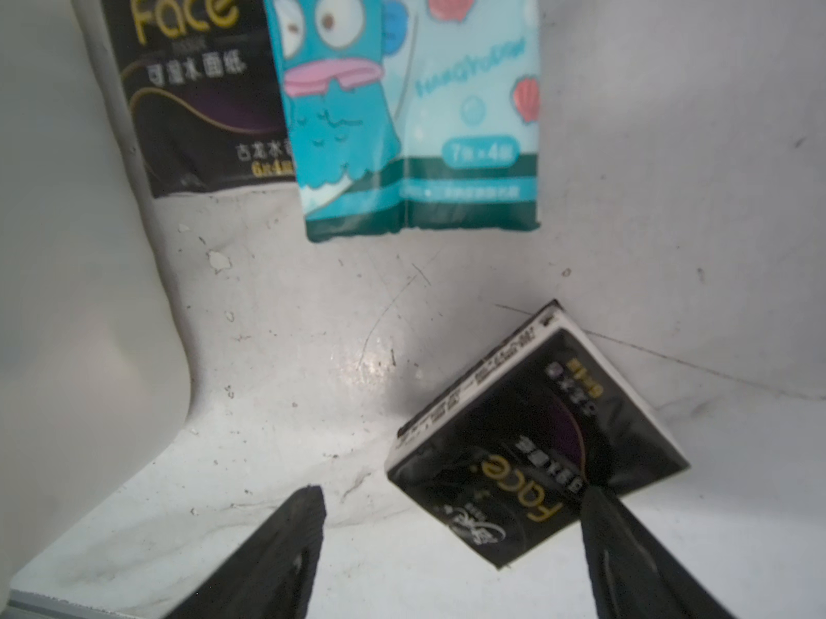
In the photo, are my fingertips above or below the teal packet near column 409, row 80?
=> below
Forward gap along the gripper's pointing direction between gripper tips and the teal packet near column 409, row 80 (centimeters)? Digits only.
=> 1.2
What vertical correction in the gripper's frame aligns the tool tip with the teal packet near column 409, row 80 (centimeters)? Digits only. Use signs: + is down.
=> -9.4
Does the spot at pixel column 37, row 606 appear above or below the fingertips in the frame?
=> below
